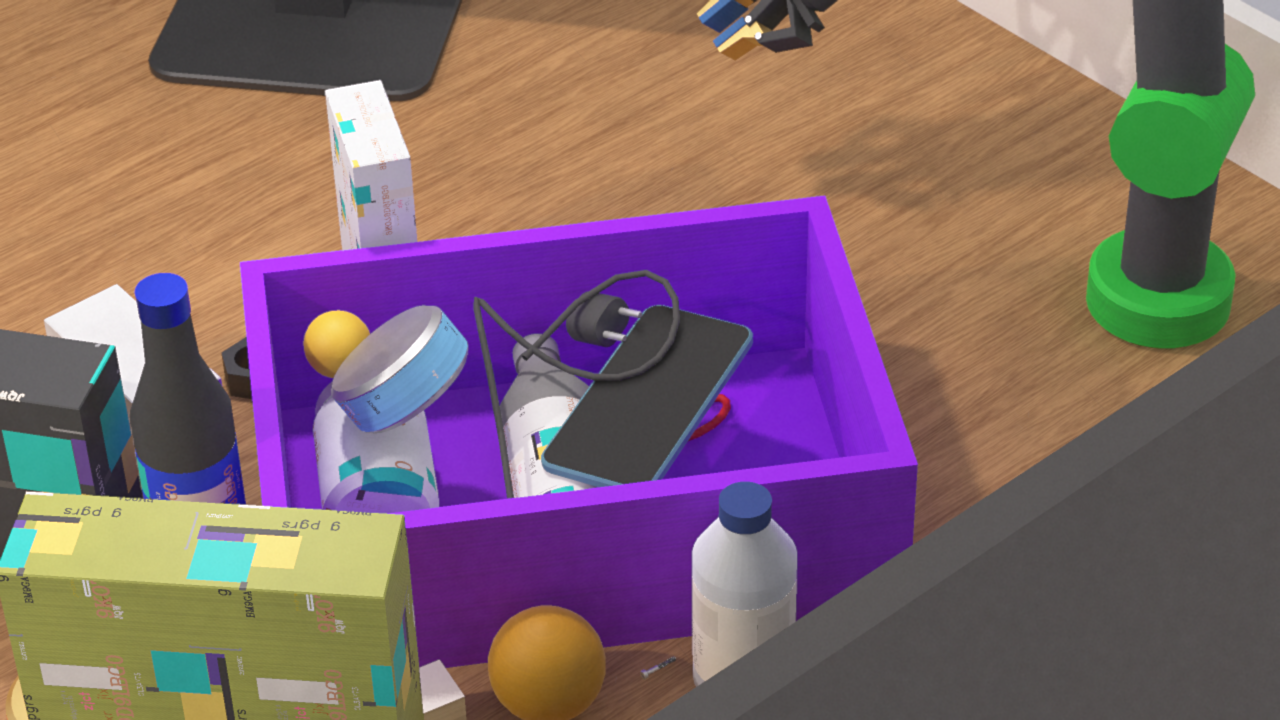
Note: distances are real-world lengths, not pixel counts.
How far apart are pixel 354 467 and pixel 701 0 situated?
0.651m

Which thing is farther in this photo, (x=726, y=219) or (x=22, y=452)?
(x=726, y=219)

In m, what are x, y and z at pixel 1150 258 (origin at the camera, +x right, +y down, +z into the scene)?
(0.339, -0.067, 1.929)

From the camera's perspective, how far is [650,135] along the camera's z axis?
84.40 inches

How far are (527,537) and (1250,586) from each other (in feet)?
1.841

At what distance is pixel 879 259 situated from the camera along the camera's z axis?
6.661 ft

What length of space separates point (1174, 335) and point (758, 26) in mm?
349

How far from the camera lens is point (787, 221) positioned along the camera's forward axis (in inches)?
74.08

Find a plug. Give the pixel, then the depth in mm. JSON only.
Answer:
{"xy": [600, 320], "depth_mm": 1843}

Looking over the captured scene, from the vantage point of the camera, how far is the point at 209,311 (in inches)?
78.71

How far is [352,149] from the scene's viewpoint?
183.4 centimetres

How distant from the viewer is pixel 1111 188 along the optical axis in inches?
82.16

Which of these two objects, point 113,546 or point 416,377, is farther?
point 416,377

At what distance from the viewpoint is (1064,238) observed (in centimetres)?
204.5

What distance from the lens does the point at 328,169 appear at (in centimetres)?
211.9

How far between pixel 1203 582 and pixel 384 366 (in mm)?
679

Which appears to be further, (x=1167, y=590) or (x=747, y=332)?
(x=747, y=332)

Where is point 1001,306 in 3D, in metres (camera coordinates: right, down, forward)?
(0.248, -0.037, 1.990)
